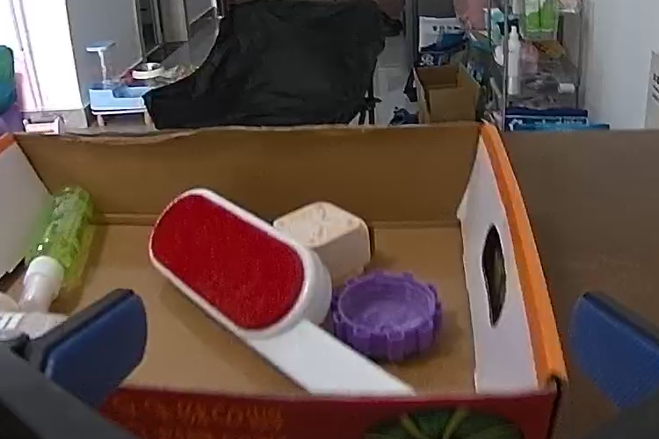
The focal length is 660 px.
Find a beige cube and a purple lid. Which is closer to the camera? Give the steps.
Beige cube: pixel (329, 233), depth ≈ 35.0 cm
Purple lid: pixel (387, 313), depth ≈ 30.6 cm
Depths: 30.6 < 35.0
Closer to the camera: purple lid
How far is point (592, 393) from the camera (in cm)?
27.1
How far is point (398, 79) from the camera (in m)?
2.916
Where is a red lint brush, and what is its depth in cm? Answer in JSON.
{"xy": [237, 273], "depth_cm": 31.3}
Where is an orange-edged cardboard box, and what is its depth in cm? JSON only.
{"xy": [523, 238], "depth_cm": 26.5}
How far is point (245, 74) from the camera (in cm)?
175.3
